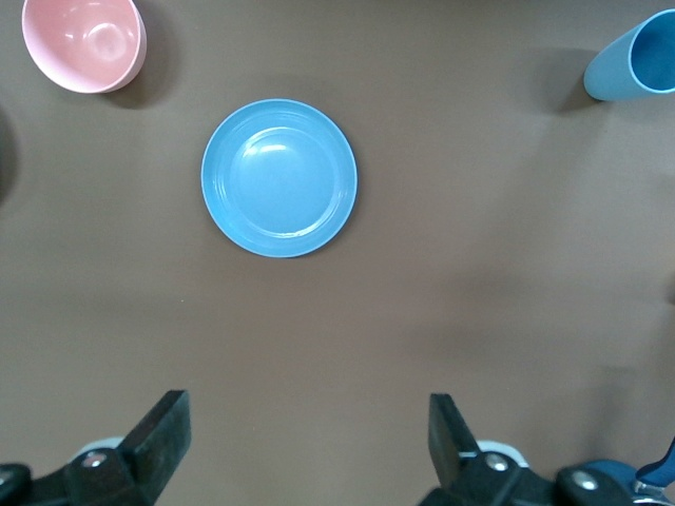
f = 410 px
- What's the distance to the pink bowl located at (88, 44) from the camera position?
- 507mm
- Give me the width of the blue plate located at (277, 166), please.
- 200mm
